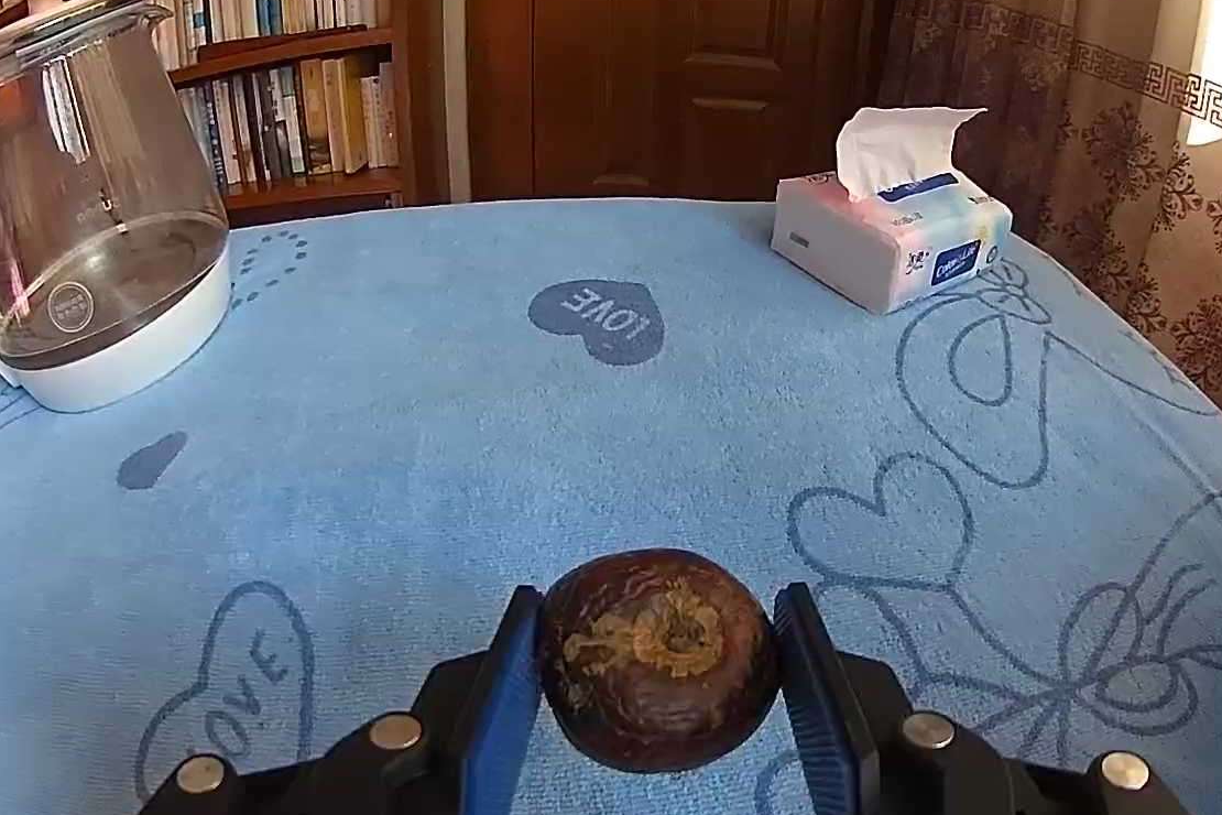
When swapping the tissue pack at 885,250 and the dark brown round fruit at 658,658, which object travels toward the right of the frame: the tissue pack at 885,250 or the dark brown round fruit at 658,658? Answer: the dark brown round fruit
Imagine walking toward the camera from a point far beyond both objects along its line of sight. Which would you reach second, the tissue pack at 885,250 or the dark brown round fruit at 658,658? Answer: the dark brown round fruit
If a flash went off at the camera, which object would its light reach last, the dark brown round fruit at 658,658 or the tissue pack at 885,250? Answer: the tissue pack
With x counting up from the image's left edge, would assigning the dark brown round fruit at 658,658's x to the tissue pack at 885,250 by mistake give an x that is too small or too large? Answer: too small
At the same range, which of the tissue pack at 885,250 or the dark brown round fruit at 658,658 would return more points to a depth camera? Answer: the tissue pack
